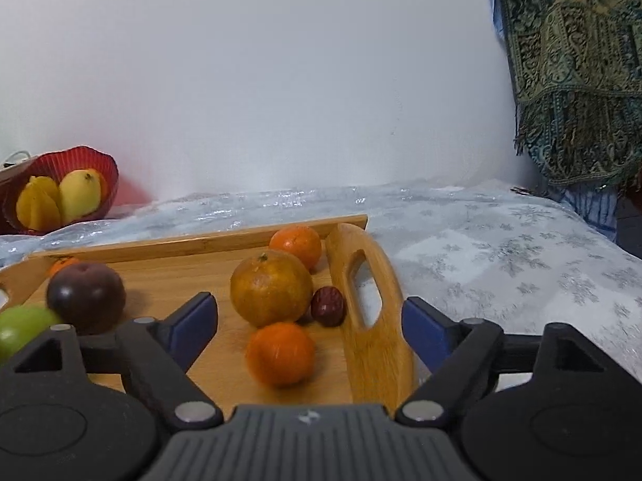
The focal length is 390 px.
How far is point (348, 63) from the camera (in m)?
0.615
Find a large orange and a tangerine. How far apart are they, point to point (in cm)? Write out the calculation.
Large orange: pixel (271, 287), depth ≈ 22.5 cm
Tangerine: pixel (281, 353), depth ≈ 18.5 cm
Offset across the image ≈ 2.7 cm
Depth offset = 22.5 − 18.5 = 4.0 cm
Straight-line distance = √(offset across the image² + depth offset²) = √(2.7² + 4.0²) = 4.8 cm
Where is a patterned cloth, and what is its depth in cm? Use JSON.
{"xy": [602, 28], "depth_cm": 45.6}
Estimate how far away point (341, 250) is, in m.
0.312
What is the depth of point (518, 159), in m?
0.650
